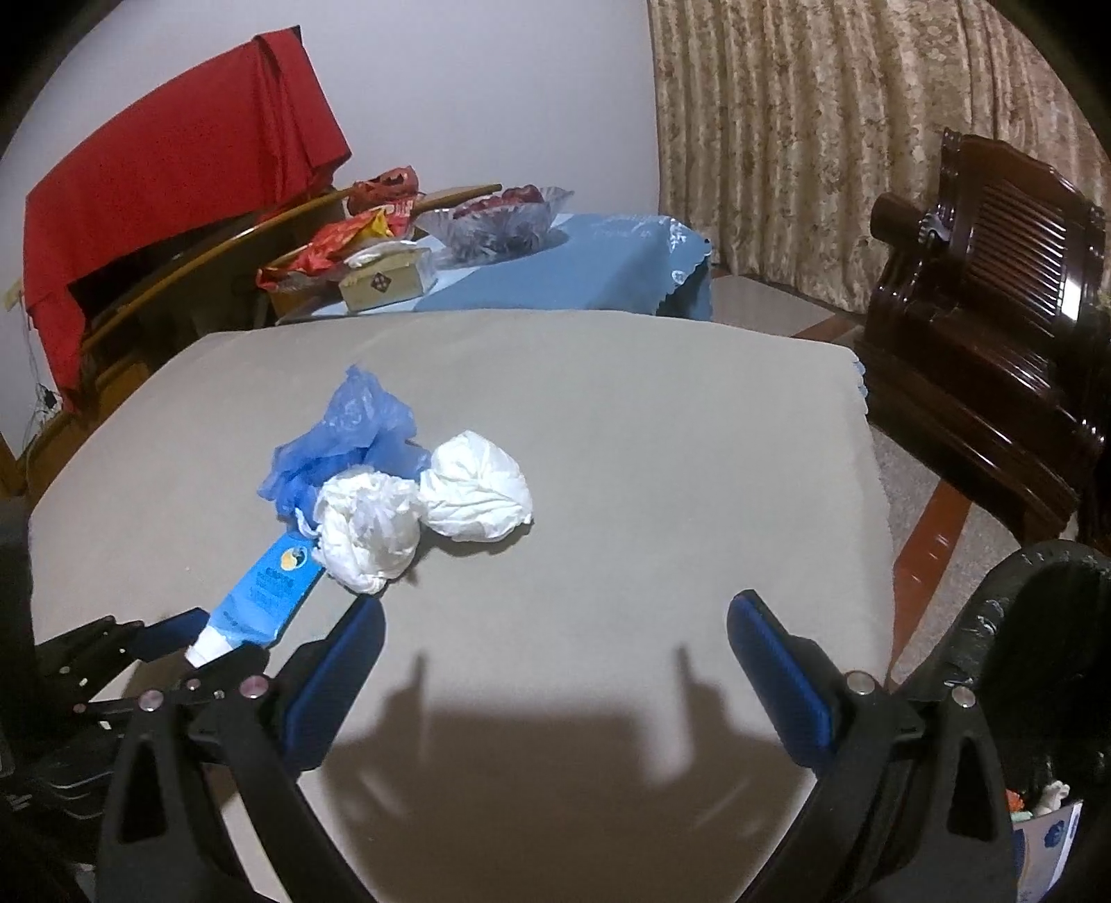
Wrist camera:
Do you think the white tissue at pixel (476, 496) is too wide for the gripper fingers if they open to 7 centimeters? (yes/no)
no
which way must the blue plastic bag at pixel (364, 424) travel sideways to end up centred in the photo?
right
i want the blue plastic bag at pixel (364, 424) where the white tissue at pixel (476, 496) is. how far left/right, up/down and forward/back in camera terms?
5.6 centimeters to the right, 3.3 centimeters down, 0.5 centimeters back
